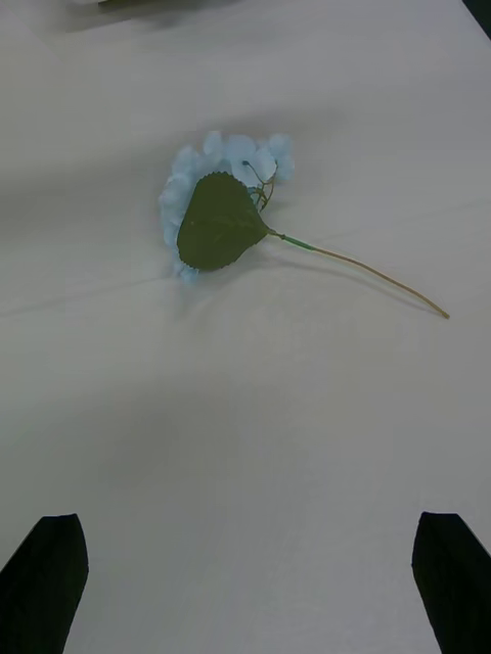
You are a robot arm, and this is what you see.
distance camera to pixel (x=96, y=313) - 400 millimetres
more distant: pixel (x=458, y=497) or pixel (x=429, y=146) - Pixel (x=429, y=146)
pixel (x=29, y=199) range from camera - 464 millimetres
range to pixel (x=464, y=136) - 450 millimetres
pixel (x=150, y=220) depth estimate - 439 millimetres
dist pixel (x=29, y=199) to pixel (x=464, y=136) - 504 millimetres
